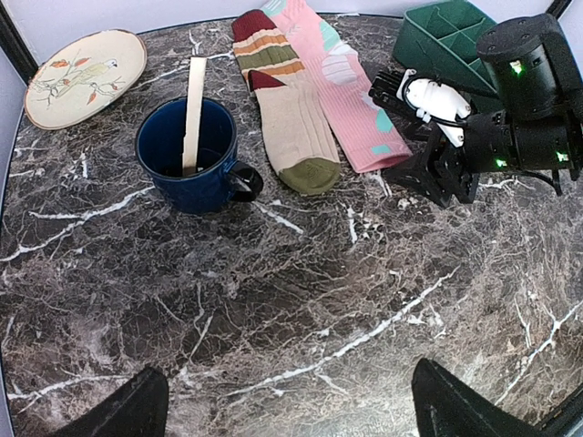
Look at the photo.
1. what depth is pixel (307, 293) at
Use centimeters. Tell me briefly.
Pixel (307, 293) appears at a camera distance of 29.4 cm.
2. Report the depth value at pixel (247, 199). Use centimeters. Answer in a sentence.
Seen from the camera, pixel (247, 199) lies at a depth of 27.6 cm.
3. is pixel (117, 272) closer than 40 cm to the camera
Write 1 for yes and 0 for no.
1
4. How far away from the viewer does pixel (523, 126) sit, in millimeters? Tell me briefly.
From the lens, pixel (523, 126) is about 186 mm away.
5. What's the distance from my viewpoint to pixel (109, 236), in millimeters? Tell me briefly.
The camera sees pixel (109, 236) at a depth of 296 mm.
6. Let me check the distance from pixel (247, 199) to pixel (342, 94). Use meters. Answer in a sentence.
Measured point to point, pixel (247, 199) and pixel (342, 94) are 0.214 m apart.
